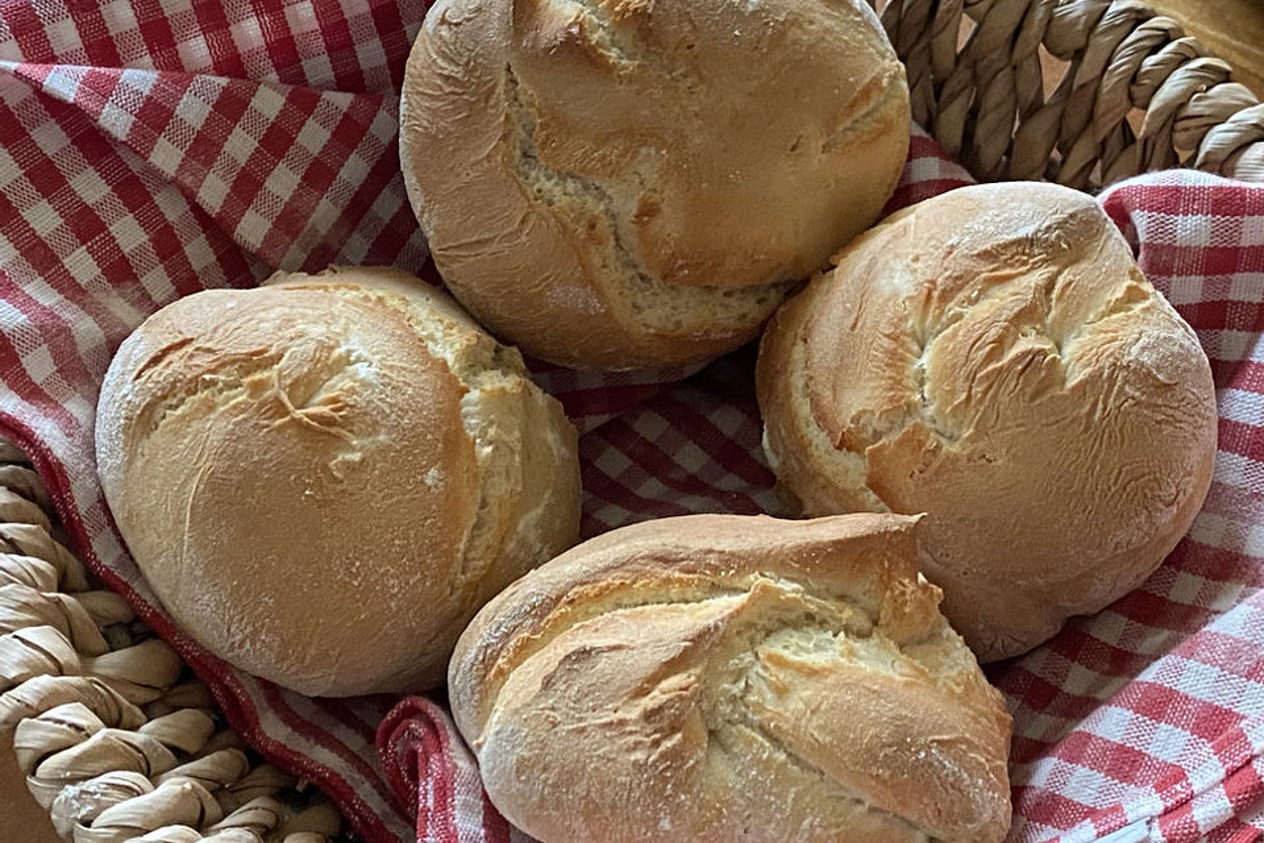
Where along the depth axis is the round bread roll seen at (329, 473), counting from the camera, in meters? 0.358m
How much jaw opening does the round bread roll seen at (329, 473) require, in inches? 3.8in
